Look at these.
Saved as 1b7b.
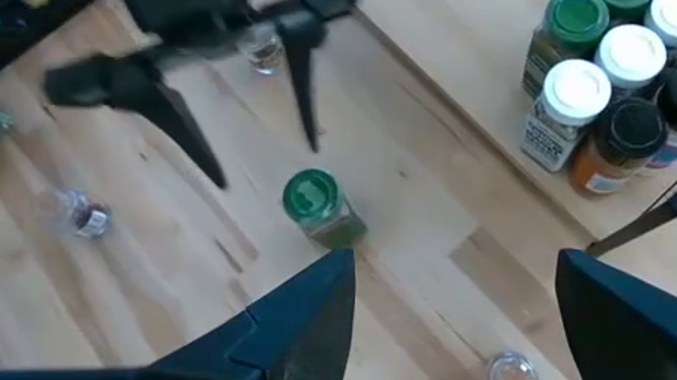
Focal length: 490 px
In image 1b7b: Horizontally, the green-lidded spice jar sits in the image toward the right.
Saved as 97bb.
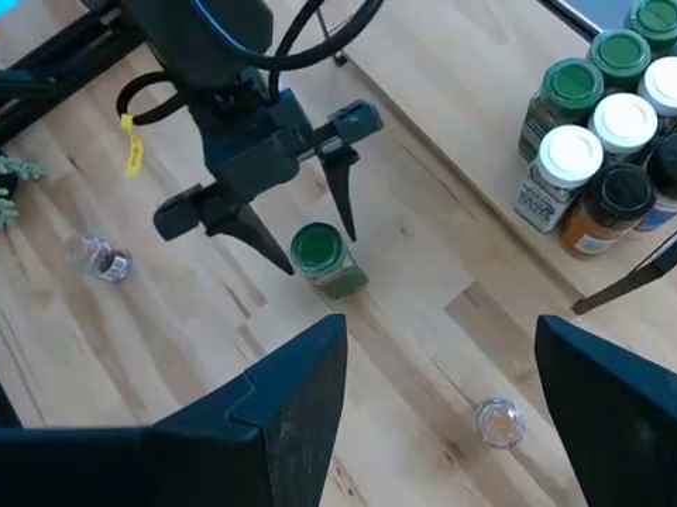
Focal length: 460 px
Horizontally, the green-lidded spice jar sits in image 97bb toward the right.
